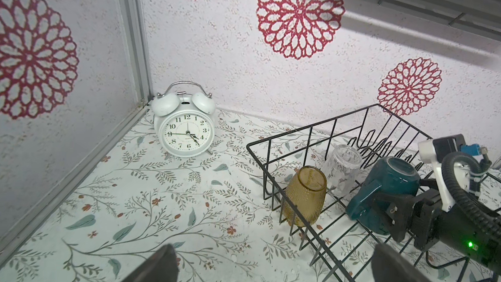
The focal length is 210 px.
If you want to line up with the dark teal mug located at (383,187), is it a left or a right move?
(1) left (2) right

(2)

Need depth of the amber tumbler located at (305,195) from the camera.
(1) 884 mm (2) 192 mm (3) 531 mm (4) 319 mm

(4)

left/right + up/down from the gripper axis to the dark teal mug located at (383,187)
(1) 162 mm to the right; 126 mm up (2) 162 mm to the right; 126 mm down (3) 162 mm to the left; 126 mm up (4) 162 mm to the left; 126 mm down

(2)

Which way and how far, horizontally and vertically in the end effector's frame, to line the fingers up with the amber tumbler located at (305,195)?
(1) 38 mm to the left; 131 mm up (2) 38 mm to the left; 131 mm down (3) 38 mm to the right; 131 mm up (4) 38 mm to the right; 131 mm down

(4)

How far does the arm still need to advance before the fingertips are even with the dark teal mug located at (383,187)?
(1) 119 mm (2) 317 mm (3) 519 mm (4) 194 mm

(4)

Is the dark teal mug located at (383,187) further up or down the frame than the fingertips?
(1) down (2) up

(2)

